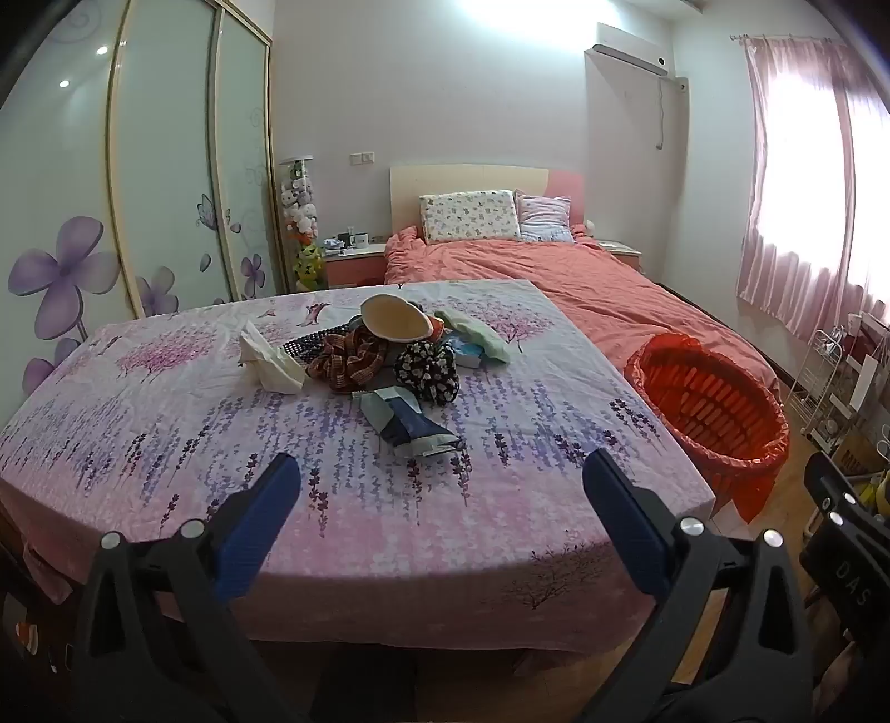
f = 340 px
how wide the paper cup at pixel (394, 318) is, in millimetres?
48 millimetres
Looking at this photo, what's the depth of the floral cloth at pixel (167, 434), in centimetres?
29.7 centimetres
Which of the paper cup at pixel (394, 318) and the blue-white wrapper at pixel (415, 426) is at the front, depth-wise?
the blue-white wrapper
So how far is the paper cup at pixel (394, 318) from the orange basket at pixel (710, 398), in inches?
21.6 inches
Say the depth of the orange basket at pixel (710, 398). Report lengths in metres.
0.471 metres
